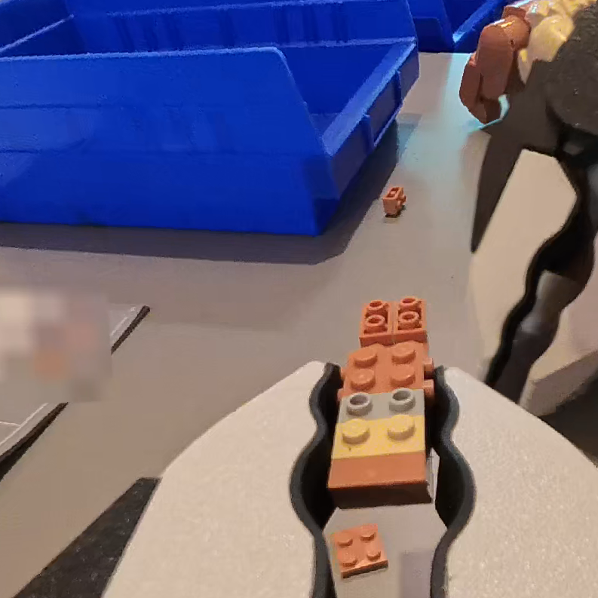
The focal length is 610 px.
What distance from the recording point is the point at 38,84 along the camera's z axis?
0.380 m

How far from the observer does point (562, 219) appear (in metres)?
0.215

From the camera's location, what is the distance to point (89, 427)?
27.5 cm

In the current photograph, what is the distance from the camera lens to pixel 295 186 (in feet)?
1.189
